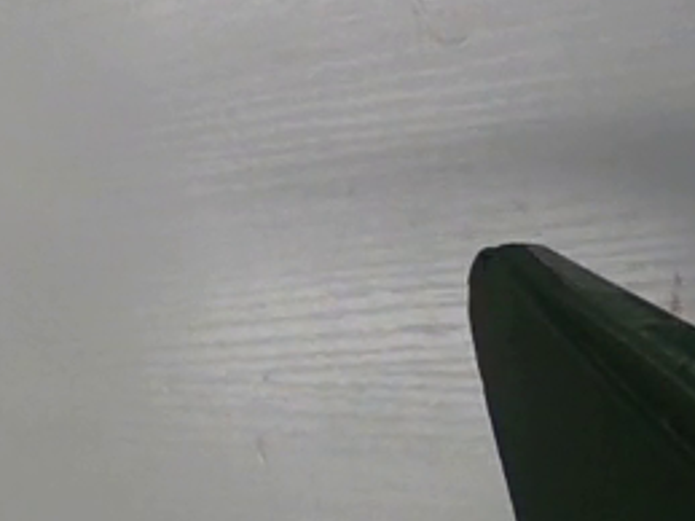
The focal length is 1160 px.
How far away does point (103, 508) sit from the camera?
0.959ft

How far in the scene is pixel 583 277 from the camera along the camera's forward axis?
0.127 metres

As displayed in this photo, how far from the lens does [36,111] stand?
0.267 m

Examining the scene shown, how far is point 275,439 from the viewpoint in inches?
10.62

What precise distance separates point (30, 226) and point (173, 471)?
6.8 cm

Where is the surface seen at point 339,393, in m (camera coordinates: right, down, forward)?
(-0.003, 0.028, 0.261)

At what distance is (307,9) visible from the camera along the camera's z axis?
0.239m

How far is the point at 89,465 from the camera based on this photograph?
29.0 centimetres

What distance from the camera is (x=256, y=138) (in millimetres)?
251

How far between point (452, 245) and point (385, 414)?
41mm

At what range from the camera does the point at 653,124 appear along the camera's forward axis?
224 mm

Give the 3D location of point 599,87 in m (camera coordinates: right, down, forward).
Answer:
(0.046, -0.033, 0.225)

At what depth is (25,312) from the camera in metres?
0.284

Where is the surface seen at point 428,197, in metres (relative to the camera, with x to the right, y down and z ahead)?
(0.015, -0.013, 0.242)
